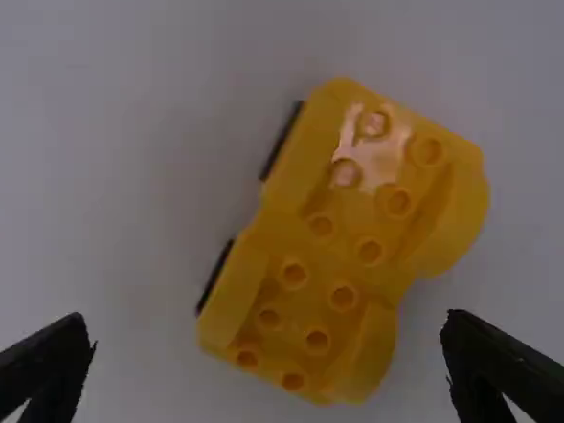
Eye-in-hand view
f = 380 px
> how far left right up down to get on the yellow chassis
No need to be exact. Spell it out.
Twenty-one millimetres right; fourteen millimetres up.
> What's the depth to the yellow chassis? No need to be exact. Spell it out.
One hundred seven millimetres.
